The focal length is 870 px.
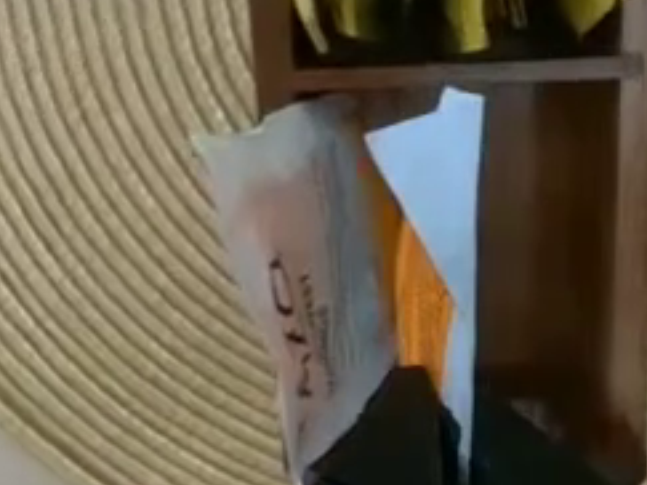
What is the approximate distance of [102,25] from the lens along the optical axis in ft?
0.70

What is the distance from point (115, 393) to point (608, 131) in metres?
0.14

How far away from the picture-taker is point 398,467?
0.08 meters

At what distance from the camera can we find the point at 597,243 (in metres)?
0.18

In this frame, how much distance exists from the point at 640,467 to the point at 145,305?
0.422 ft

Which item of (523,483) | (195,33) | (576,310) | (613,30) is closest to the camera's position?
(523,483)

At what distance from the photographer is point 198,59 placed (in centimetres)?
21.5

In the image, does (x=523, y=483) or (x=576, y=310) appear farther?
(x=576, y=310)

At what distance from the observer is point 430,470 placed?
0.08m

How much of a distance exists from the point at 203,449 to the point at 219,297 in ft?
0.14

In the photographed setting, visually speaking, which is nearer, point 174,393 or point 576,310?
point 576,310

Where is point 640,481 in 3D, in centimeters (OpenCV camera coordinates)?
(6.5, 4.9, 17.3)

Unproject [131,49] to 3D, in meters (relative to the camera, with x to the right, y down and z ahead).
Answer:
(-0.046, -0.047, 0.215)

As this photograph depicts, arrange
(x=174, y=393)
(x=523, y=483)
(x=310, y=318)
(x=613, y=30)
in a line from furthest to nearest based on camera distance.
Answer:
(x=174, y=393) → (x=613, y=30) → (x=310, y=318) → (x=523, y=483)

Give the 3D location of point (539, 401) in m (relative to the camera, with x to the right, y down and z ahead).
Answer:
(0.050, 0.037, 0.197)

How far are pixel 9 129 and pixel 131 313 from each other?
55 mm

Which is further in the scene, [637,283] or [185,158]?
[185,158]

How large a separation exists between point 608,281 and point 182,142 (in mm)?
109

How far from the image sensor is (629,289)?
0.576 feet

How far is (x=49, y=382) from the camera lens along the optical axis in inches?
9.22

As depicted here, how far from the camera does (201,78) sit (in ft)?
0.71

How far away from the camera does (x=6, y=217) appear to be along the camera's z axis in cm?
22.4
